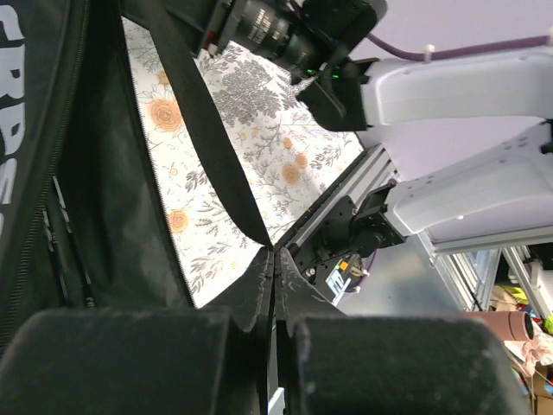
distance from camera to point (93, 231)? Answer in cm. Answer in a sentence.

The depth is 31.9 centimetres.

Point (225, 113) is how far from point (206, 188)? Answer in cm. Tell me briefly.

Approximately 12.8 centimetres.

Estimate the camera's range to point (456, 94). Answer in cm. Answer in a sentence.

It's about 31.5 centimetres away.

